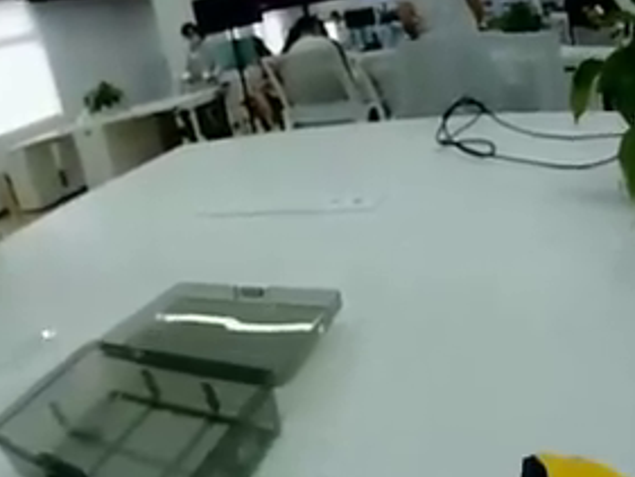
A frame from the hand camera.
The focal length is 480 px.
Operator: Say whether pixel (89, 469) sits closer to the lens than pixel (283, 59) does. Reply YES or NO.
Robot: YES.
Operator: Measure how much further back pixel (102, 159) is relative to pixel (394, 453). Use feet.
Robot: 11.3 ft.
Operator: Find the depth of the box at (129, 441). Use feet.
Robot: 0.9 ft.
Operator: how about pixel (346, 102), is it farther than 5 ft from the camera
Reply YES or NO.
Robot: YES.
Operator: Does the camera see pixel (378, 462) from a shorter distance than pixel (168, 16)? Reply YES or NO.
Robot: YES.
